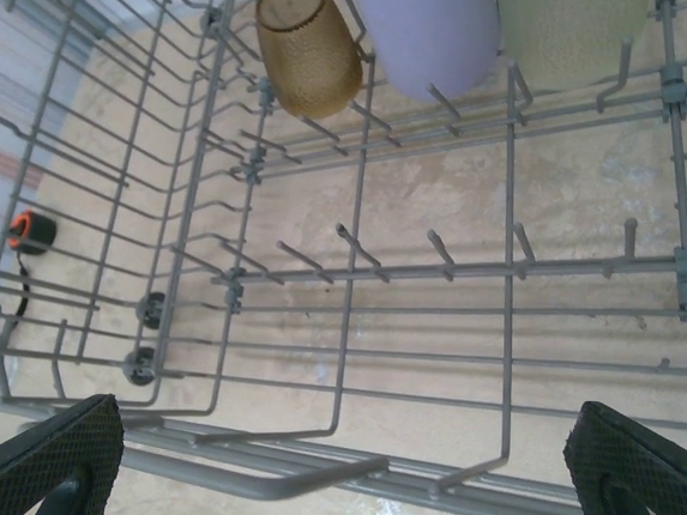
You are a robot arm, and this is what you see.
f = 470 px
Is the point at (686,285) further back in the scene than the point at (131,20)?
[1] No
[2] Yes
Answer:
[1] No
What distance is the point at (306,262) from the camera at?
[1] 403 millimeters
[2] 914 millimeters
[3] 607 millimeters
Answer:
[1] 403 millimeters
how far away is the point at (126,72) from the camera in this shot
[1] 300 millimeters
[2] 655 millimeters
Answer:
[2] 655 millimeters
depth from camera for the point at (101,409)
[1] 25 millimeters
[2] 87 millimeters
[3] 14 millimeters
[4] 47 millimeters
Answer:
[2] 87 millimeters
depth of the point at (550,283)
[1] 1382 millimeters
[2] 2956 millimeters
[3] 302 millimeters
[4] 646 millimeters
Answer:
[3] 302 millimeters
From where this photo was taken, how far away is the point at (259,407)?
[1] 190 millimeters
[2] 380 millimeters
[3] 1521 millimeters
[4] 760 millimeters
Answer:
[2] 380 millimeters
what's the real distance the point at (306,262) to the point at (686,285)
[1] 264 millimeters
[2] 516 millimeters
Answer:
[1] 264 millimeters
